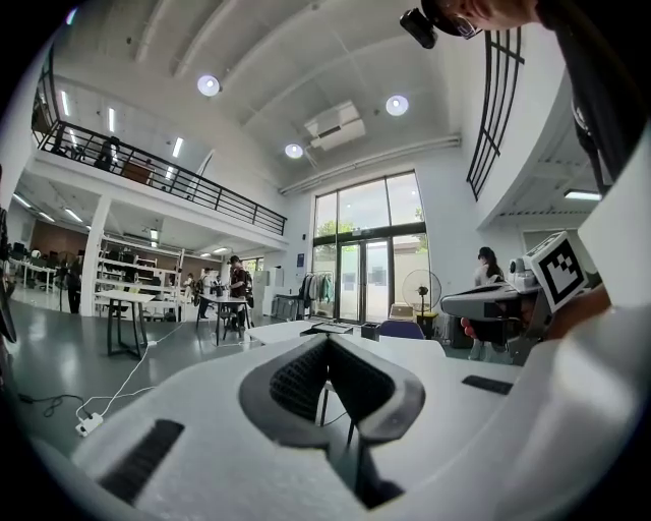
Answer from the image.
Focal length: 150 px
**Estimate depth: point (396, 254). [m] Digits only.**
3.96

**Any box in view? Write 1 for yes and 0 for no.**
1

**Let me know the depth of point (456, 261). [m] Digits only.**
2.90

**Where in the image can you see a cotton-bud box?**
cotton-bud box not visible

